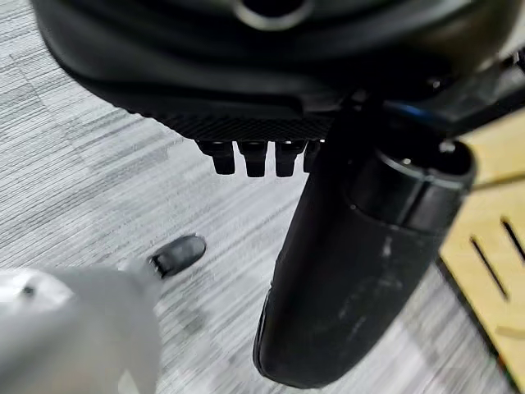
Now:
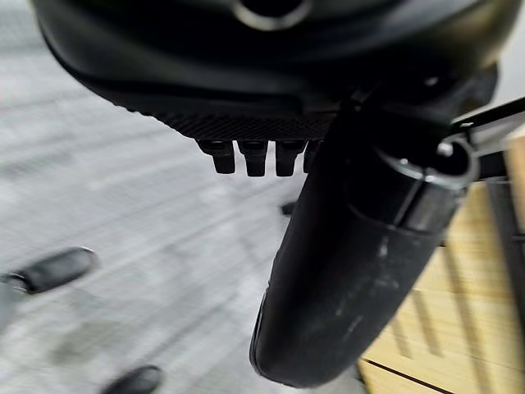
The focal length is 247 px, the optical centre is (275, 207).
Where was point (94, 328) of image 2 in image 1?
[199, 300]
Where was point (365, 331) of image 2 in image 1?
on the gripper
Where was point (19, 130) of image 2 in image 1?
[102, 141]
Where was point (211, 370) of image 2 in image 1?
hidden
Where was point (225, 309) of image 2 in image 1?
hidden
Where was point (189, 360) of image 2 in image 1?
hidden
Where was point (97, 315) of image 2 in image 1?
[198, 288]
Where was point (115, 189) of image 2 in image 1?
[188, 177]
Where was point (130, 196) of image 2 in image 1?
[202, 181]
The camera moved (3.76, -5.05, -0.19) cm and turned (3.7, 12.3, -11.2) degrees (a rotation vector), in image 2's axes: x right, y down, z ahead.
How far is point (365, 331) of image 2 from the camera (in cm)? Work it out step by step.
Match in image 1: it moves with the camera, so can't triangulate
Depth by eye ≈ 5.7 cm
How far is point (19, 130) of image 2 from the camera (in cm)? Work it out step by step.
Match in image 1: (102, 141)
Lens distortion: too large to triangulate
Depth by eye ≈ 49.5 cm
